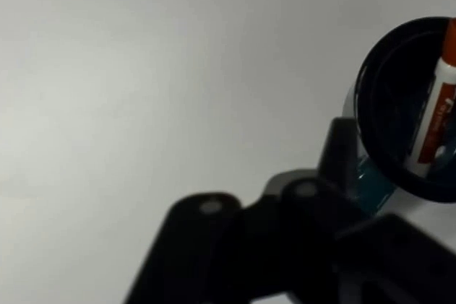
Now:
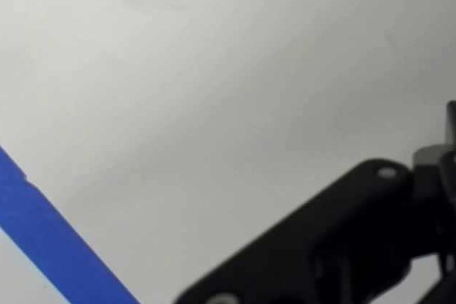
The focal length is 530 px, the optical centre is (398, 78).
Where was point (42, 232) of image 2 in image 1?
out of view
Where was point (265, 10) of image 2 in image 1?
[100, 199]
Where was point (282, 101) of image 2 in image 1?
[101, 266]
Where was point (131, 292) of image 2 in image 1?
out of view
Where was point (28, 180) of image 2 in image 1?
out of view
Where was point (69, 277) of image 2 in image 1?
out of view
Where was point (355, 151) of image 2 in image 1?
out of view
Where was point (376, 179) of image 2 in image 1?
on the gripper
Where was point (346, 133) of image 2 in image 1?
hidden
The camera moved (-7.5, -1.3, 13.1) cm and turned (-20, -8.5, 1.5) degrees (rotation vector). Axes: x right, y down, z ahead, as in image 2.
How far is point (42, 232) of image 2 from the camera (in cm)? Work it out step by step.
Same point in image 1: out of view, so can't triangulate
Depth by eye ≈ 23.2 cm
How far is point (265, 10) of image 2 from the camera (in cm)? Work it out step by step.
Same point in image 1: (100, 199)
Lens distortion: small
Corrected for the turn = (100, 199) rotated by (20, 8.5, -1.5) degrees = (202, 16)
Parallax in x = 202 - 265 = -63 px
Pixels from centre = 202 - 398 = -196 px
Depth = (focal length × move right - pixels from centre × move ahead) / parallax = (530 × (-7.5) - (-196) × 13.1) / (-63) = (-3975 - (-2567.6)) / (-63) = -1407.4 / (-63) = 22.3 cm
